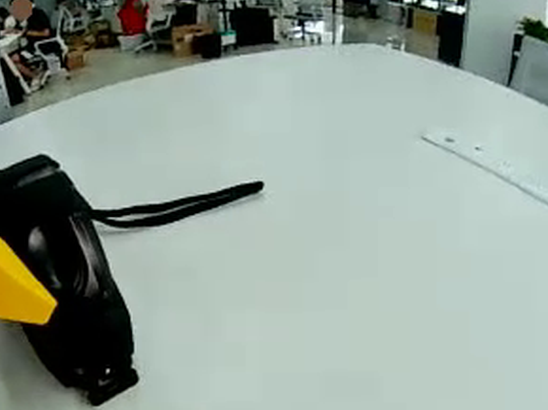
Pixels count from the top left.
How far is the surface at (36, 308) located from the surface at (344, 212), in cm? Round it.
Answer:
21 centimetres.
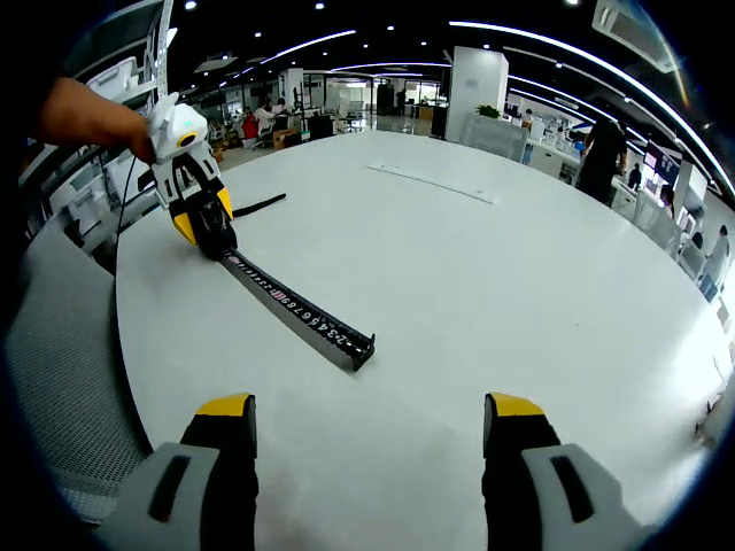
How far is the surface at (527, 318) located from the surface at (209, 297), in cm? Round it.
Answer:
34 centimetres.
